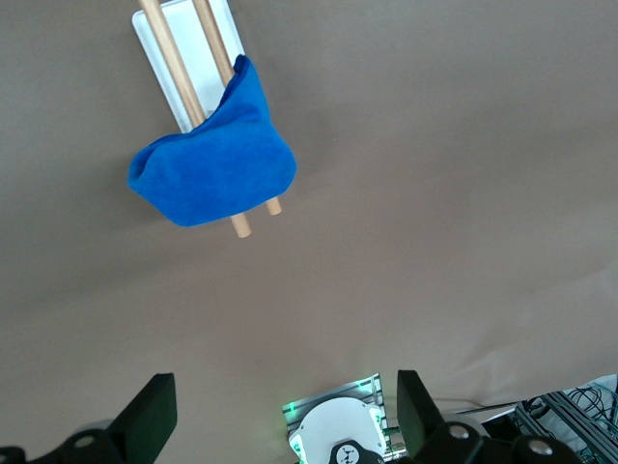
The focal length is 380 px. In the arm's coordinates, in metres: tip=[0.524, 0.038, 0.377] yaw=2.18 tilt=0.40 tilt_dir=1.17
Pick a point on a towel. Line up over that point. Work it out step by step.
Towel: pixel (213, 169)
Going straight down, the gripper lands at: (248, 204)
Error right in the picture ≈ -0.029 m
Error up in the picture ≈ 0.044 m
Picture right, in the arm's axes = (cos(yaw), sin(yaw)) = (cos(2.18), sin(2.18)) = (-0.572, 0.820)
Picture up, in the arm's axes = (-sin(yaw), cos(yaw)) = (-0.820, -0.572)
Move = error right * picture right + error up * picture up = -0.029 * (-0.572, 0.820) + 0.044 * (-0.820, -0.572) = (-0.019, -0.049) m
Target = tip + move = (0.524, 0.038) + (-0.019, -0.049) = (0.505, -0.011) m
Distance to move = sqrt((-0.019)^2 + (-0.049)^2) = 0.053 m
Lined up before the move (within 0.02 m)? 0.053 >= 0.02, so no
